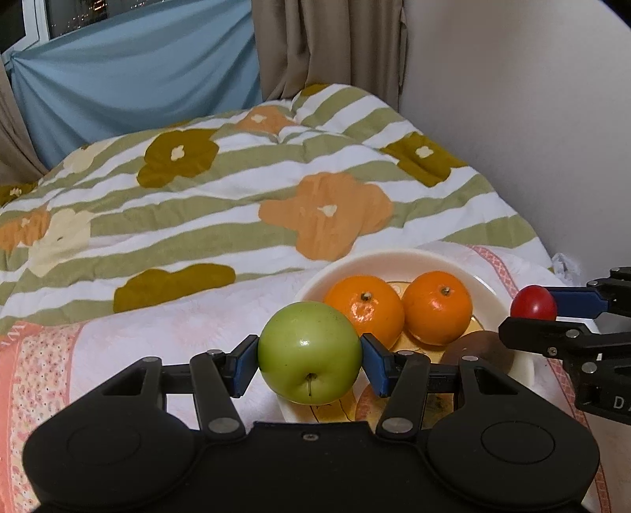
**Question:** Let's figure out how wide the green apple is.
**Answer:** 48 mm

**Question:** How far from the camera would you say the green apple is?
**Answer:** 123 mm

